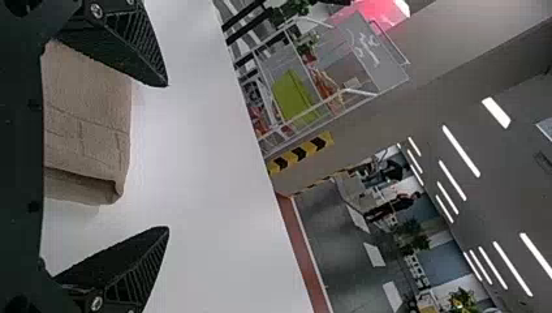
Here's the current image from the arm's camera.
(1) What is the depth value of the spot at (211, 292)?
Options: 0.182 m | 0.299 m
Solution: 0.299 m
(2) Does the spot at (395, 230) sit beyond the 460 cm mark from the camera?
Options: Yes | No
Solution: Yes
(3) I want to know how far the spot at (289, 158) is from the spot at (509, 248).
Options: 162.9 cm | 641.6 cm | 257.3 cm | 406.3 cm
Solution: 641.6 cm
